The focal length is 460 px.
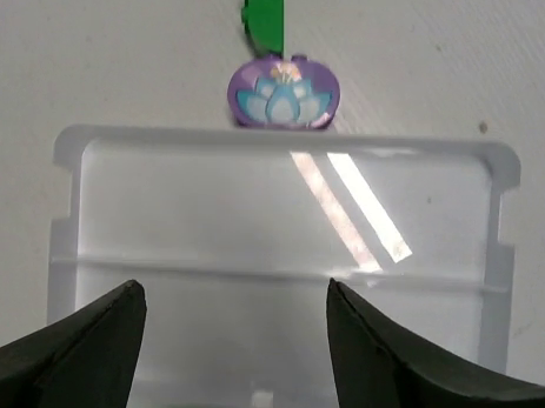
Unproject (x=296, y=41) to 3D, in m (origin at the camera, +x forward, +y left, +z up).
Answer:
(0.297, -0.014, 0.101)

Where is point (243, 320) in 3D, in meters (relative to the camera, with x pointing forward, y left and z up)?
(0.289, 0.019, -0.074)

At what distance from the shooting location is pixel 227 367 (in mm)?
288

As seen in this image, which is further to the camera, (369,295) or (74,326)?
(369,295)

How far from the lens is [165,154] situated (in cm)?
29.7

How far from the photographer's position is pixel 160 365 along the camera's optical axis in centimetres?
29.0

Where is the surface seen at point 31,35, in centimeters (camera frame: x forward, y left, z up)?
(30.5, 16.0, 11.1)

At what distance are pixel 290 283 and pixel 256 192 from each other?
62mm

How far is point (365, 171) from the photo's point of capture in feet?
0.950

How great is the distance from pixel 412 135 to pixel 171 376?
0.709ft

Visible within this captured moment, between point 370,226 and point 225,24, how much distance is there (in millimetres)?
157

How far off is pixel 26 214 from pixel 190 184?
114 millimetres

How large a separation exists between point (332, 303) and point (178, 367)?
0.185m

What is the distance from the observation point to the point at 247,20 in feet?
0.885

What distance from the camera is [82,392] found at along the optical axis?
94 millimetres

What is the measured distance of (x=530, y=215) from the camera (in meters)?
0.286

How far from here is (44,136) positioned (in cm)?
30.3

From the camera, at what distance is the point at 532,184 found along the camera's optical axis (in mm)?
287

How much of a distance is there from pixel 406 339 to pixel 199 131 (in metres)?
0.226

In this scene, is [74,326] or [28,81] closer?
[74,326]

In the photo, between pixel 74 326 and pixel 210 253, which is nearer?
pixel 74 326
